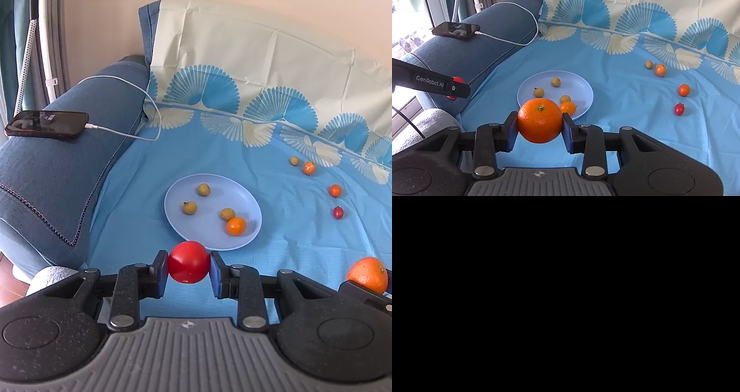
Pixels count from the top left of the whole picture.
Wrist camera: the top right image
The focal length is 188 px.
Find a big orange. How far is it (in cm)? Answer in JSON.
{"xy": [540, 121], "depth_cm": 11.7}
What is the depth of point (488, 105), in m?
0.492
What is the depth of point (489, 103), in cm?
49.6
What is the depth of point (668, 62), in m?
0.560
